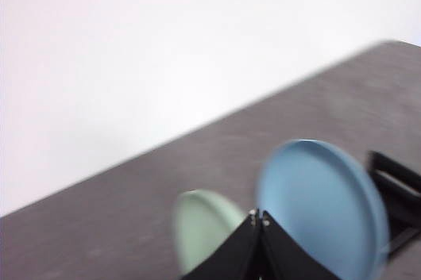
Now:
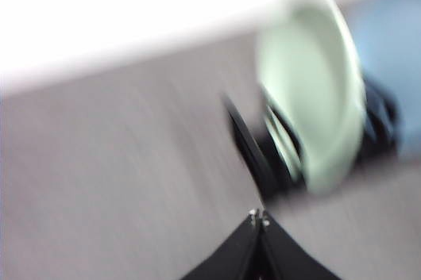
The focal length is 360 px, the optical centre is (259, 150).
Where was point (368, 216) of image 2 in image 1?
out of view
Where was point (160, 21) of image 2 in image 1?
[48, 163]
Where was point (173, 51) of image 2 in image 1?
[68, 190]
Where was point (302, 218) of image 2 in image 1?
out of view
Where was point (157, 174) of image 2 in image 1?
out of view
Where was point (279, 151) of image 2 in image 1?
out of view
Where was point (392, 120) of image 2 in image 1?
hidden
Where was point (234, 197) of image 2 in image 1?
out of view
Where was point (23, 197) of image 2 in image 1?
out of view
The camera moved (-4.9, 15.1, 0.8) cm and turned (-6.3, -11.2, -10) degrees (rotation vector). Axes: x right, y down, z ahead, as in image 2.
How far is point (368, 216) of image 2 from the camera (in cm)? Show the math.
In image 1: out of view, so can't triangulate
Depth ~ 41.2 cm
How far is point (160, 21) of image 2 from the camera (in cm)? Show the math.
In image 1: (48, 163)
Lens distortion: small
With the camera's turn undone = (48, 163) rotated by (6.3, 11.2, 10) degrees = (137, 96)
Disparity in y = 96 - 21 = 75 px
Pixels from centre = 96 - 150 = -54 px
Depth = (focal length * move down - pixels from centre * move ahead) / disparity = (360 * 15.1 - (-54) * 0.8) / 75 = (5436 - (-43.2)) / 75 = 5479.2 / 75 = 73.1 cm
